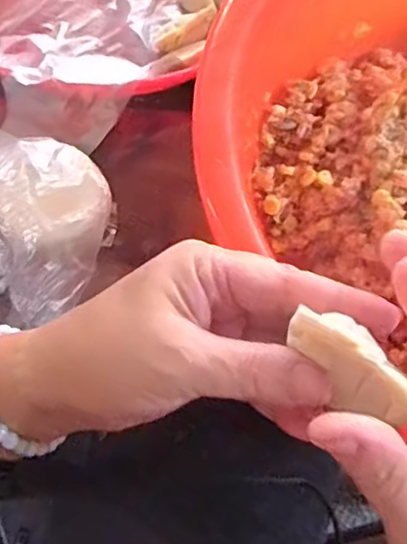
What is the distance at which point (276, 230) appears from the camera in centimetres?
42.7

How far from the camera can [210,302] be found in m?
0.247

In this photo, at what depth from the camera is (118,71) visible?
468 mm

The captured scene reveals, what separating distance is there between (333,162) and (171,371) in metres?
0.252

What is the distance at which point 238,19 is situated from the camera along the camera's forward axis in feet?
1.171

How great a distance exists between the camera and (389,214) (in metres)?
0.389

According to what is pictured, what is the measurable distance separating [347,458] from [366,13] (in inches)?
15.11

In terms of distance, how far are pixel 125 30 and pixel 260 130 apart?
17.4cm

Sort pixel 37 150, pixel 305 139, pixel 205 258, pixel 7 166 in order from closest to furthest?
pixel 205 258
pixel 7 166
pixel 37 150
pixel 305 139

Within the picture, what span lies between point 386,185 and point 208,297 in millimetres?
215

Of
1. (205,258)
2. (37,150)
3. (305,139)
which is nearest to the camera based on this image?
(205,258)

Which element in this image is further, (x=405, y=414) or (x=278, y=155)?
(x=278, y=155)

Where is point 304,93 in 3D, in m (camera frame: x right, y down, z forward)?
(0.075, -0.134, 0.439)

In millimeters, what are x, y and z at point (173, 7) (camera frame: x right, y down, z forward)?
(-27, -245, 530)

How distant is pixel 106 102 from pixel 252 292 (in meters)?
0.275

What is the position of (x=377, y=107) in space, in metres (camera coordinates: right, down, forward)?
(0.122, -0.116, 0.418)

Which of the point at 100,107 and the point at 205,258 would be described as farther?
the point at 100,107

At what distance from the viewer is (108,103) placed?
1.494ft

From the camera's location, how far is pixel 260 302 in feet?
0.794

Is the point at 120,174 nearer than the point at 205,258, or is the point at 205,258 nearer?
the point at 205,258

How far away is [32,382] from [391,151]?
0.287 meters

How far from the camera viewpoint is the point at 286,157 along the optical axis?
1.448 feet

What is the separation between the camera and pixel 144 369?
223mm
